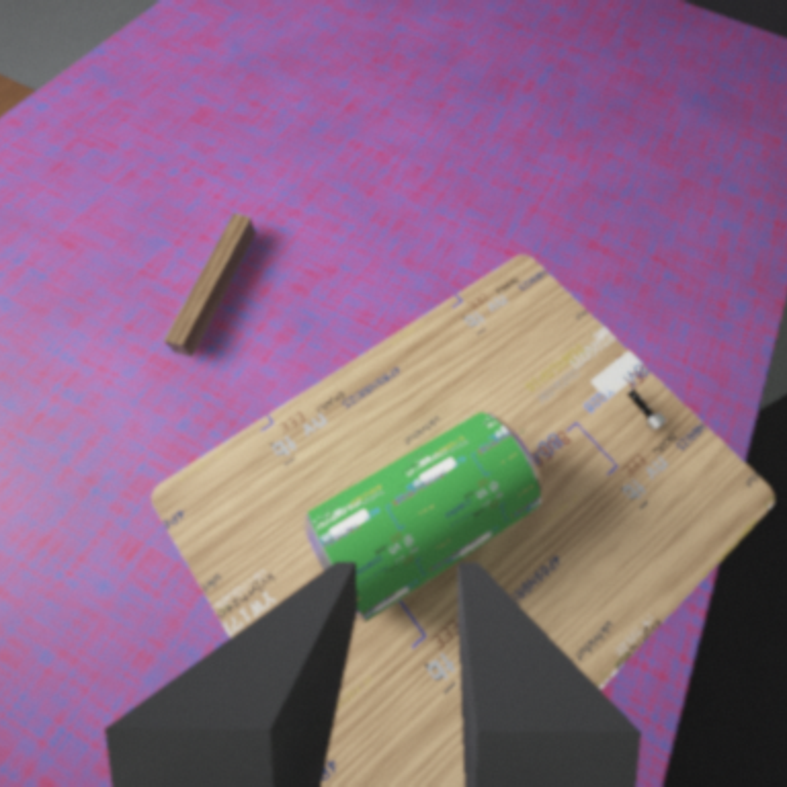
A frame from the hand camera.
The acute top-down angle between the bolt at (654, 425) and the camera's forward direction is 27°.
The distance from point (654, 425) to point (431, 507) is 0.178 m.
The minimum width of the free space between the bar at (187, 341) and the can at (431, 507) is 0.150 m.
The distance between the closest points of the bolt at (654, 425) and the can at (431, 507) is 0.104 m.
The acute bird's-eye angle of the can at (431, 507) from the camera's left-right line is 30°.
